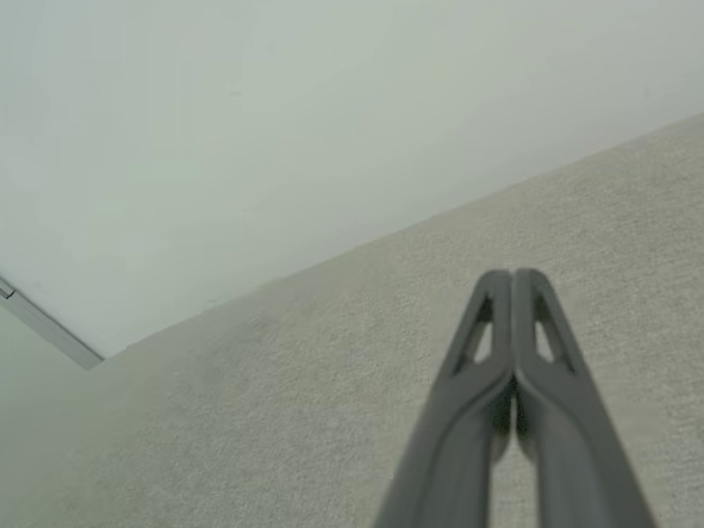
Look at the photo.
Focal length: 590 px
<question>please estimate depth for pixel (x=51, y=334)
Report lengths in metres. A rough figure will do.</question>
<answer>1.08 m</answer>
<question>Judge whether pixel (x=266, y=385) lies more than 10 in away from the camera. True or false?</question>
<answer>true</answer>
